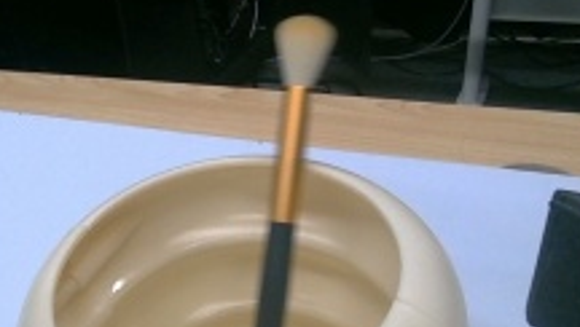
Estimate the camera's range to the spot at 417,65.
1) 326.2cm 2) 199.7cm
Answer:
2) 199.7cm
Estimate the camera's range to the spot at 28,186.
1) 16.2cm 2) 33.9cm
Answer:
2) 33.9cm
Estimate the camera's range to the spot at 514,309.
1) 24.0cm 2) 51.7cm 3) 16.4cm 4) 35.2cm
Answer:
1) 24.0cm
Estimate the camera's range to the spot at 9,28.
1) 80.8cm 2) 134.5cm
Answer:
2) 134.5cm
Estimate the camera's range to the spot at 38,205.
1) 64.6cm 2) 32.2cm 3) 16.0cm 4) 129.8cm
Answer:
2) 32.2cm
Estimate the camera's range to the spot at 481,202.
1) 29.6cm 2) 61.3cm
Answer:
1) 29.6cm
